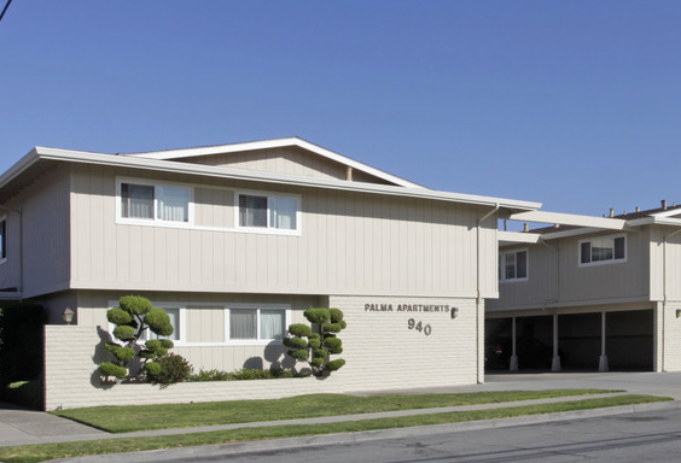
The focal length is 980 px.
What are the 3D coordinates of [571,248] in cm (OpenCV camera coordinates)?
(881, 67, 3717)

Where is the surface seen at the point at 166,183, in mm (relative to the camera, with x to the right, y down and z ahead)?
(-4046, -1114, 23057)

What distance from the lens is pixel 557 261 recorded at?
3796 cm

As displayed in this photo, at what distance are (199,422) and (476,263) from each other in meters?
12.6

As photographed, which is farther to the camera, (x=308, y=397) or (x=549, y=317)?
(x=549, y=317)

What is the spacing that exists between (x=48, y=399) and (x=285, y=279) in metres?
6.37

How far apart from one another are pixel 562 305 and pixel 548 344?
559 centimetres

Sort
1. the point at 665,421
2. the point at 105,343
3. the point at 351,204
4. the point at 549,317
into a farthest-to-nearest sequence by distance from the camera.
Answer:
the point at 549,317
the point at 351,204
the point at 105,343
the point at 665,421

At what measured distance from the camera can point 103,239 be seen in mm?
22103

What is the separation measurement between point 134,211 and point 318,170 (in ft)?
18.1

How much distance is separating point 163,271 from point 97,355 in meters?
2.36

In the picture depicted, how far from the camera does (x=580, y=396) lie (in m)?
23.2

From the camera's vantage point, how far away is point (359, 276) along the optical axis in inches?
1024

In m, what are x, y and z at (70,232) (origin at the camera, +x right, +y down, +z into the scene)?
(-5.85, 0.01, 21.67)

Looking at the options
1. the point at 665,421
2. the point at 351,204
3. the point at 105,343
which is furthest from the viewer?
the point at 351,204

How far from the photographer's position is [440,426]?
17.8 m

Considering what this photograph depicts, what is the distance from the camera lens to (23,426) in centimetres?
1842

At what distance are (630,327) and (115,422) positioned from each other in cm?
2714

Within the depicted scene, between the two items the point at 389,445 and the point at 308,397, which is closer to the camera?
the point at 389,445

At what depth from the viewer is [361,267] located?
26.1 meters

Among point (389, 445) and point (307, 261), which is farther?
point (307, 261)

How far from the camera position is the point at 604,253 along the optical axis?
117 ft

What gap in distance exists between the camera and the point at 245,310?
2465 cm
